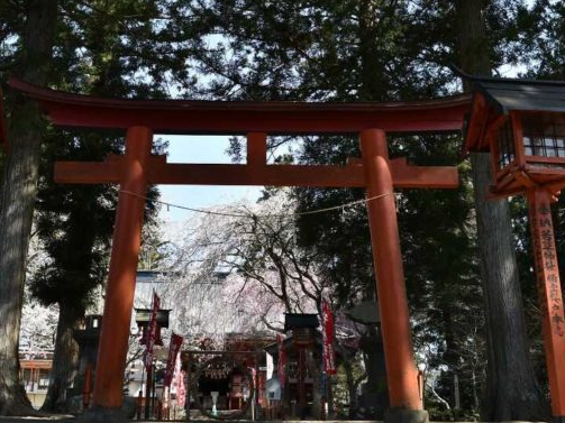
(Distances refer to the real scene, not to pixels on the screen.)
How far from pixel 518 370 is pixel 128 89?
331 inches

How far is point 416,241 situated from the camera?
13.9m

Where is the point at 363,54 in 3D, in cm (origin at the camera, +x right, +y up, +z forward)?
(147, 288, 1191)

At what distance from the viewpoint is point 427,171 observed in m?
9.22

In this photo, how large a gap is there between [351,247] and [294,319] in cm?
201

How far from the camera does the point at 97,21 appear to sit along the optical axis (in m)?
11.5

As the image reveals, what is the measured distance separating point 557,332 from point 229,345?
16.9 m

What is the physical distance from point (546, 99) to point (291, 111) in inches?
148

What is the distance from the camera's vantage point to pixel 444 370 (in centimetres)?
1958

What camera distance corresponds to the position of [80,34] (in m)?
12.2

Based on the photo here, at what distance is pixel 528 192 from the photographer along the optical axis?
644cm

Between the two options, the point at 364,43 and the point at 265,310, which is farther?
the point at 265,310

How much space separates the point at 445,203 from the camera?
42.9ft

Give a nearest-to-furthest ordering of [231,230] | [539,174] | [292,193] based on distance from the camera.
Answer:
[539,174] < [292,193] < [231,230]

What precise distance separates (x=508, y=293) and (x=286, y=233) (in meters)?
9.74

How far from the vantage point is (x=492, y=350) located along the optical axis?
29.8 ft

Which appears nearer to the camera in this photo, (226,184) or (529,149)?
(529,149)

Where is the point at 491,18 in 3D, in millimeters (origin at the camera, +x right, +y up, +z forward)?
(3807, 3536, 12051)

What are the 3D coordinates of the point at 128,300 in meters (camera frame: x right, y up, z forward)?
(-1.96, -1.13, 8.10)

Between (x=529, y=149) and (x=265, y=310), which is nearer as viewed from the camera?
(x=529, y=149)

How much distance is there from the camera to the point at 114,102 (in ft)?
29.0

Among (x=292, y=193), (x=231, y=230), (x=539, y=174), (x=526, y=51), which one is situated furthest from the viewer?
(x=231, y=230)

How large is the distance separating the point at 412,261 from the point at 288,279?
8.29 metres
